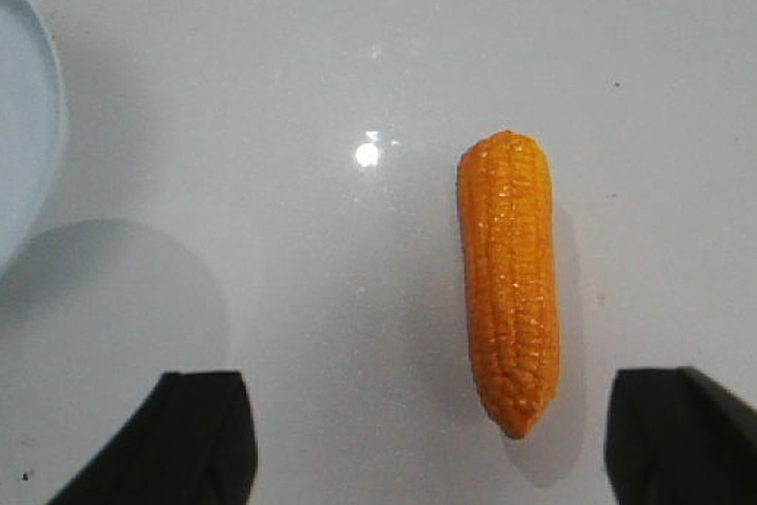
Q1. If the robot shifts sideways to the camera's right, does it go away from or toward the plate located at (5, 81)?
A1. away from

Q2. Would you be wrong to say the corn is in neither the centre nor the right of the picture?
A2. yes

